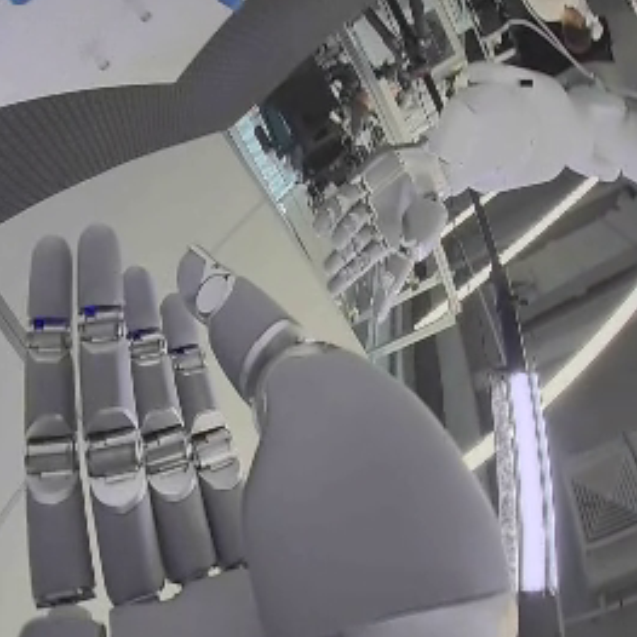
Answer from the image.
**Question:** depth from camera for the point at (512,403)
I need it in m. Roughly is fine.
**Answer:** Approximately 0.64 meters.

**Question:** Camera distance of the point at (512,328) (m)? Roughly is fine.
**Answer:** About 0.71 meters from the camera.

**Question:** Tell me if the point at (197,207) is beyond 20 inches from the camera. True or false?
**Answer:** true

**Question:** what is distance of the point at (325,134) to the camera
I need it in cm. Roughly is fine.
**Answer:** The camera is 205 centimeters from the point at (325,134).

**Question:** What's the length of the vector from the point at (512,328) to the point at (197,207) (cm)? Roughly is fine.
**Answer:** 119 centimeters or so.

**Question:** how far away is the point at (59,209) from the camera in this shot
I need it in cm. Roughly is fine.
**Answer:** It's roughly 85 centimeters from the lens.

